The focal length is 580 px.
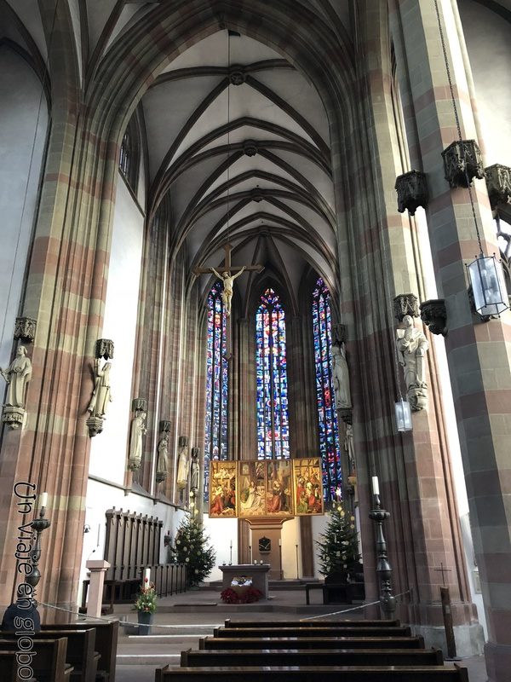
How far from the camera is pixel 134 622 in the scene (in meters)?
11.2

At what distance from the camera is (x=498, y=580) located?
5418 millimetres

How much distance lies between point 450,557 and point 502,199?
583 cm

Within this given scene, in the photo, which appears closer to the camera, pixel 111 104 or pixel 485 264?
pixel 485 264

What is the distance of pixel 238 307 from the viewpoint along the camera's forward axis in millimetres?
32750

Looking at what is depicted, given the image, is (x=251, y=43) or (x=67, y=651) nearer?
(x=67, y=651)

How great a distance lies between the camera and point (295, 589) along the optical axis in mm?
22078

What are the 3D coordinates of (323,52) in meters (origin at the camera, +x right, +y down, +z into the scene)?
(1.75, -7.47, 15.02)

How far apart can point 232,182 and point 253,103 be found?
441 centimetres

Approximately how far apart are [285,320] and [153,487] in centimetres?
1459

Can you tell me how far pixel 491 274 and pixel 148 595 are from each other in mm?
8537

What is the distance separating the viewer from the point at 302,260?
103 feet

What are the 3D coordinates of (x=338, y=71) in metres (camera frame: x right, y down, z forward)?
(2.08, -6.76, 14.55)

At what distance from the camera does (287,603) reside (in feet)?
49.2

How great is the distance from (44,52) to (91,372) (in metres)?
8.70

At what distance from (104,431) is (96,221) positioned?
5.61m

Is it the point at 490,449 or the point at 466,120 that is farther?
the point at 466,120

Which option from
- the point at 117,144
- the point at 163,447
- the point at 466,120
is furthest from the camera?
the point at 163,447

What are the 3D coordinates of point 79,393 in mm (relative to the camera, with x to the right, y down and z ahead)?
(-3936, 1172, 12984)

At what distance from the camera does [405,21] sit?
790cm

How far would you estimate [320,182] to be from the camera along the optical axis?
23125 millimetres

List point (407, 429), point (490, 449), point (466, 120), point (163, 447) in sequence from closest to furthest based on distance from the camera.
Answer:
point (490, 449), point (466, 120), point (407, 429), point (163, 447)

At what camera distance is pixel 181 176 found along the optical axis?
23.3 meters
